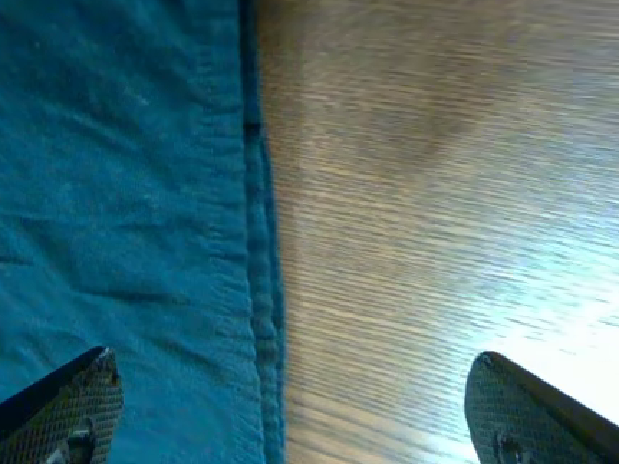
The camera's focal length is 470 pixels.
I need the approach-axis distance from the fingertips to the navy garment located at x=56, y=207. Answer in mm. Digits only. 89
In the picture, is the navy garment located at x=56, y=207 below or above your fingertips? above
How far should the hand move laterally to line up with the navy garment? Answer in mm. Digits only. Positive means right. -91
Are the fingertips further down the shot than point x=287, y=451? no
